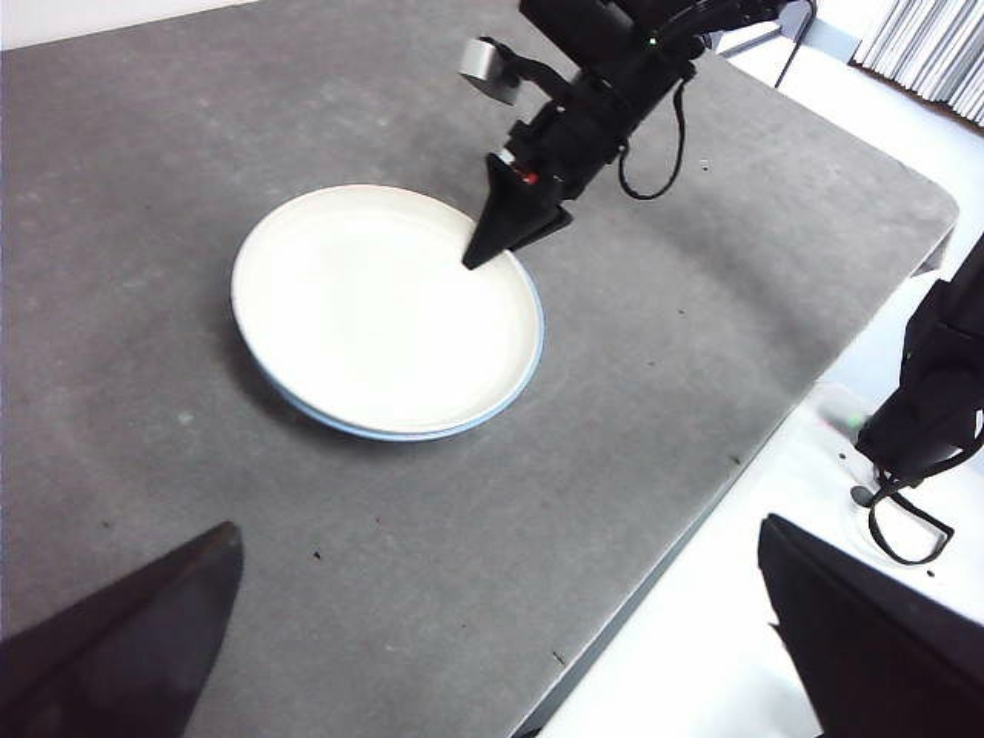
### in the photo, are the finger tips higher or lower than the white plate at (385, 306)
lower

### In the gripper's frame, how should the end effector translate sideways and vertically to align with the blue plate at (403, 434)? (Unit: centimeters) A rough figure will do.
left: 7cm and down: 12cm

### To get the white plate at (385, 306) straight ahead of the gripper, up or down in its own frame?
down

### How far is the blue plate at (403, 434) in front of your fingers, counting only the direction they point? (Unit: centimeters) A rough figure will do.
30cm

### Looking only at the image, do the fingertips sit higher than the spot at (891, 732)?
yes

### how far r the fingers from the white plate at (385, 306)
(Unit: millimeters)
409mm

